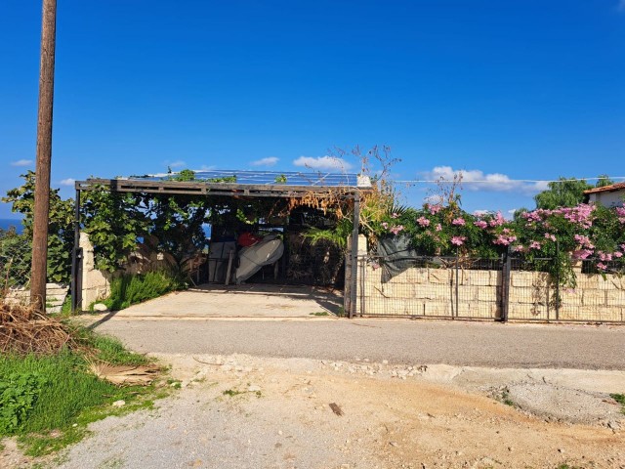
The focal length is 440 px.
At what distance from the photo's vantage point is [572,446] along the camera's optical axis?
4.01m

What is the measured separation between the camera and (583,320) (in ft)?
32.0

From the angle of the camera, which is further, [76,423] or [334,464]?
[76,423]

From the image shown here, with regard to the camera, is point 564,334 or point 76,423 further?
point 564,334

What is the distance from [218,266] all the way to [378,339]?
9.65 m

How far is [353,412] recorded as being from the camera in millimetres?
4797

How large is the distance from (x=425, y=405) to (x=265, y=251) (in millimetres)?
11259

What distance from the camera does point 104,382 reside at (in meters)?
5.28

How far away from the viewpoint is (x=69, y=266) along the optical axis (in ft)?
34.3

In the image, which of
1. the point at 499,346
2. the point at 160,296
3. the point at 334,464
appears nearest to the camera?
the point at 334,464

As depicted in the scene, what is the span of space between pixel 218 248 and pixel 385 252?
26.0 feet

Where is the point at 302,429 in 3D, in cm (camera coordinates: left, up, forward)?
(10, -192, 437)

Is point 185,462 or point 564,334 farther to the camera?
point 564,334

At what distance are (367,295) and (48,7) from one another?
8.15 metres

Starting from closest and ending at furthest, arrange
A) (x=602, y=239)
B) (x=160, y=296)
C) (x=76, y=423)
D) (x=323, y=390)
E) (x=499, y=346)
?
(x=76, y=423)
(x=323, y=390)
(x=499, y=346)
(x=602, y=239)
(x=160, y=296)

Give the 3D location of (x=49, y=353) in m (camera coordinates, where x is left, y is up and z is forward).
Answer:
(3.32, -1.50, 5.61)

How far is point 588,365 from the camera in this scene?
21.4 ft

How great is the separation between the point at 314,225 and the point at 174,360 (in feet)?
29.6

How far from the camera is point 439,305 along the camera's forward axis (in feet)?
33.4

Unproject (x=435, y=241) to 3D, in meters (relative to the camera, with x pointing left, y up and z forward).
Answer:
(-2.78, -0.17, 10.07)

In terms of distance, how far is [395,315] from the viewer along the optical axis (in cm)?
1015

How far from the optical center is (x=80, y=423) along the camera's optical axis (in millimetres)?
4367

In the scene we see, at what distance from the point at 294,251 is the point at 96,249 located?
24.0 feet
